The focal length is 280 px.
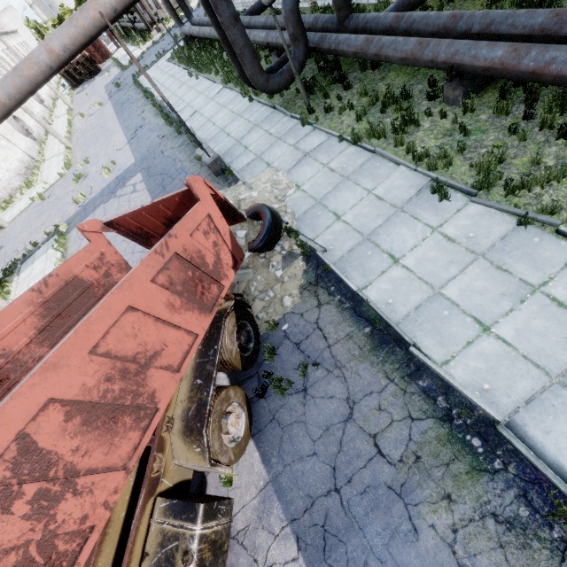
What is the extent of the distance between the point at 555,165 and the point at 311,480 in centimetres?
730

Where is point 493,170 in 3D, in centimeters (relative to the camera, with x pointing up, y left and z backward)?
(232, -430, -582)

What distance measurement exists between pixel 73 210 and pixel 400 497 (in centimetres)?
2000

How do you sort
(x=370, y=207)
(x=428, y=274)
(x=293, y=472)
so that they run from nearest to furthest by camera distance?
(x=293, y=472) → (x=428, y=274) → (x=370, y=207)

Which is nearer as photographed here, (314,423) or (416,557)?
(416,557)

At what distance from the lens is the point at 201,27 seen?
19.5 meters

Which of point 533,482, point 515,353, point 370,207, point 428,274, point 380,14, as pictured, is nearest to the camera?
point 533,482

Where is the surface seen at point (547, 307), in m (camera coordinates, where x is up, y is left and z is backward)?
(-0.38, -4.08, -4.39)

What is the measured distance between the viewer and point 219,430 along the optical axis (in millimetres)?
4617

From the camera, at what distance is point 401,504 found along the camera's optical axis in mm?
4012

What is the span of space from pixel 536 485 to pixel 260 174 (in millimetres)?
9589

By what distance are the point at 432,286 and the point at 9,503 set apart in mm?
6027

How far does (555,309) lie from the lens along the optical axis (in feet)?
14.2

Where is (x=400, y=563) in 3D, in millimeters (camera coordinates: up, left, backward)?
(-3694, -1535, -3734)

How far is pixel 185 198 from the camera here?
5668 mm

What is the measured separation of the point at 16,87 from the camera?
23.6 ft

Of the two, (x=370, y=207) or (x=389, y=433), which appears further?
(x=370, y=207)

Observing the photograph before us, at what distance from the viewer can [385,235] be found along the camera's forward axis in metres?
6.32

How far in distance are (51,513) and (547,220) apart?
7.54 m

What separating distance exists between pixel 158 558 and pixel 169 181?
12.7m

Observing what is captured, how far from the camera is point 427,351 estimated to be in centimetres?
482

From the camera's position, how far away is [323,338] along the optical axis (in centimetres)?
576
